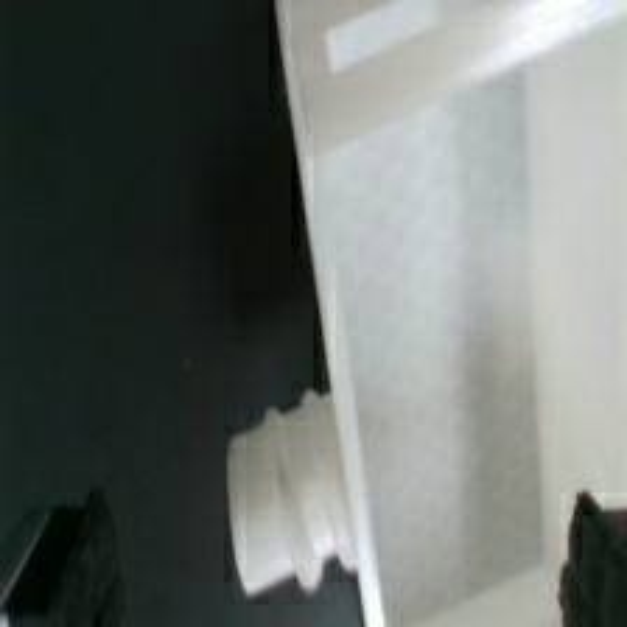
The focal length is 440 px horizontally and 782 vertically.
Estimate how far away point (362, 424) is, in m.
0.139
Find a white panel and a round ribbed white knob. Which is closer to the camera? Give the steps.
White panel: pixel (449, 281), depth ≈ 13.3 cm
Round ribbed white knob: pixel (281, 491), depth ≈ 9.6 cm
Depths: 9.6 < 13.3
Closer: round ribbed white knob
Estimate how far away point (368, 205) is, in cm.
12.5
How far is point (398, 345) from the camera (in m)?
0.135
